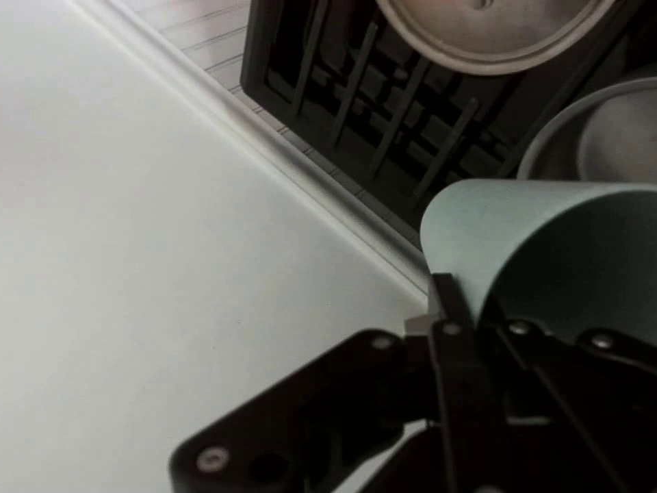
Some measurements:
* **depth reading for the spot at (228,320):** 490 mm
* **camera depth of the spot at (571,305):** 214 mm
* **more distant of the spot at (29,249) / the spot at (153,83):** The spot at (153,83)
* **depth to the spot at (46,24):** 589 mm
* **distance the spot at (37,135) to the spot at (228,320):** 267 mm
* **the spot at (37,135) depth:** 526 mm
